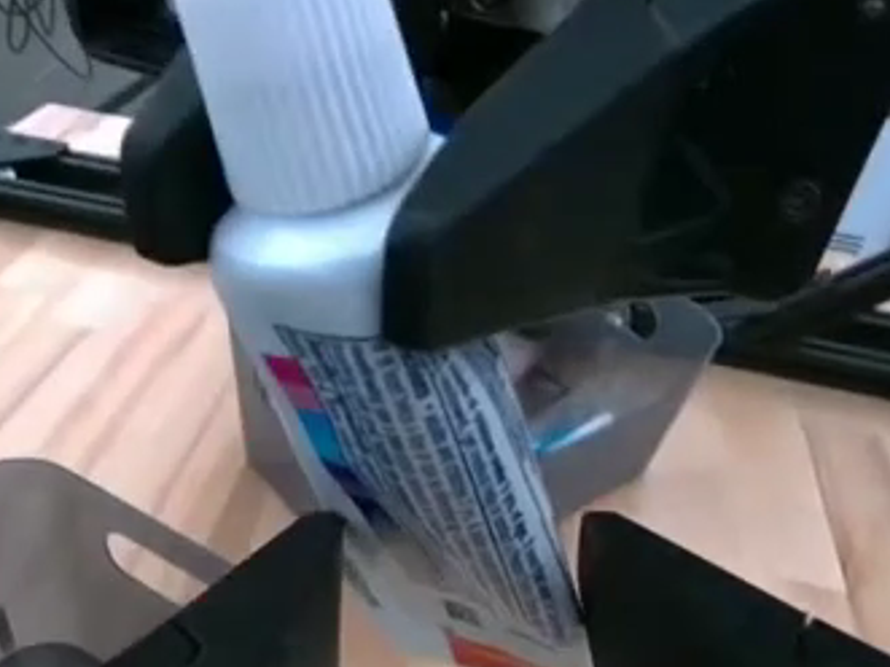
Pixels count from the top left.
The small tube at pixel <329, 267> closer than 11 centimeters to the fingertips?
Yes.
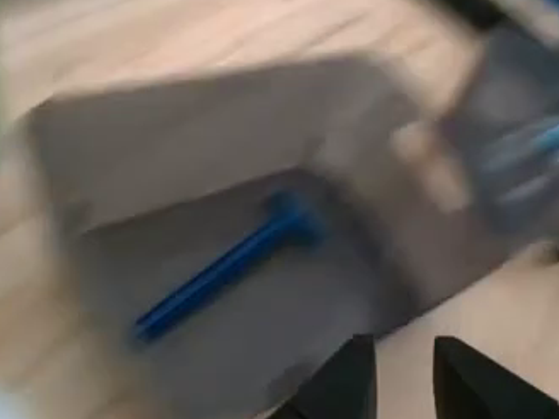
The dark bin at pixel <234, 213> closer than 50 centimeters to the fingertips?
Yes.
